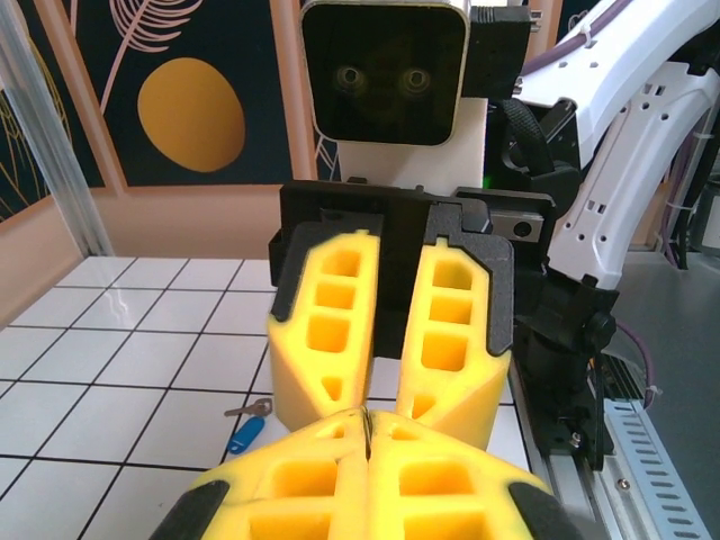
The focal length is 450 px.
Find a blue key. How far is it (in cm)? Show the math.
Position in the image: (249, 432)
Edge pixels: (230, 453), (261, 417)
Apparent size = sqrt((261 - 230)^2 + (453 - 417)^2) = 48 px
Real size ≈ 4.7 cm
Distance = focal length * real size / apparent size = 450 * 4.7 / 48 = 44.1 cm
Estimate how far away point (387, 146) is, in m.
0.15
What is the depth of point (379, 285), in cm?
16.4
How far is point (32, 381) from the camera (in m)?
0.55
